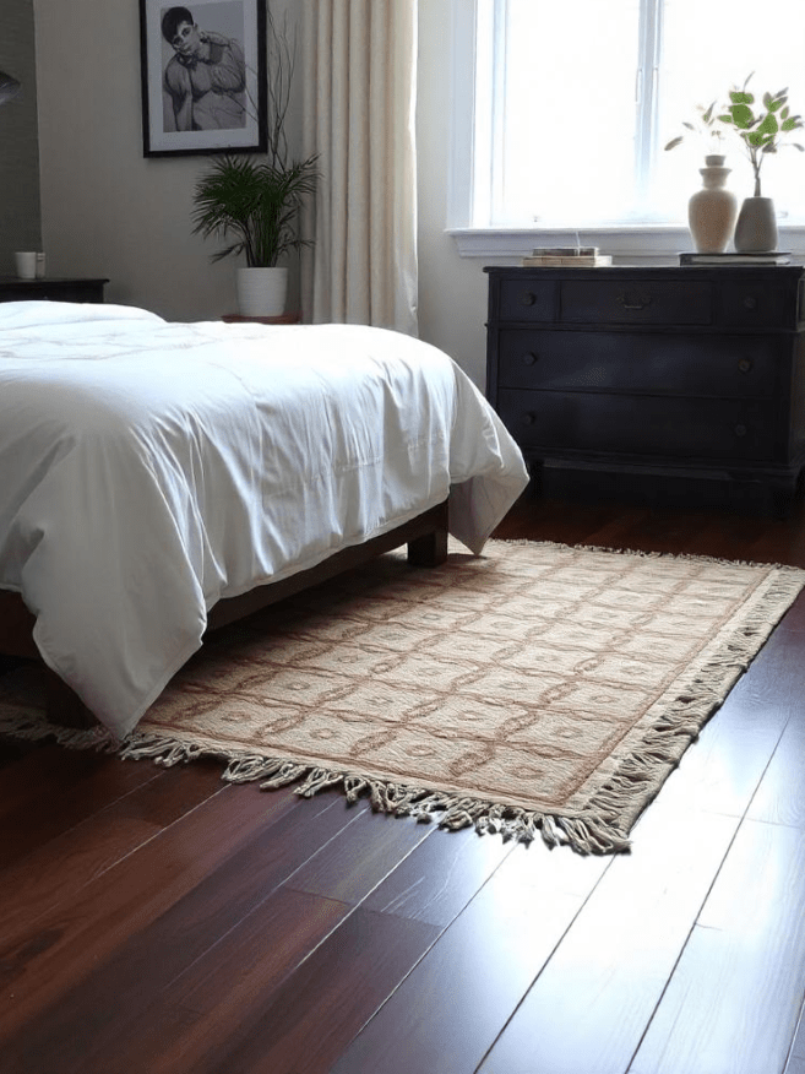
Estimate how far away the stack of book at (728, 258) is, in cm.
394.1
